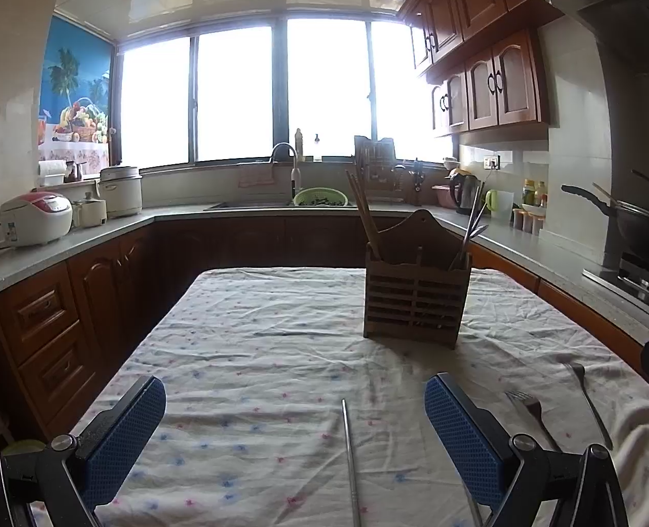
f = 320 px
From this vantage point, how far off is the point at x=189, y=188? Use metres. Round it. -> 2.06 metres
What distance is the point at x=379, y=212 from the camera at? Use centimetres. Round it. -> 159 centimetres
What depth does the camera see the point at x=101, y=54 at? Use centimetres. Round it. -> 159 centimetres
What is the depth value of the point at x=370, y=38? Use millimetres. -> 1986 millimetres
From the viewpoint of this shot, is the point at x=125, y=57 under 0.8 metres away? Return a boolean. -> false
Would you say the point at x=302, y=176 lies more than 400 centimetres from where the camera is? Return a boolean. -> false
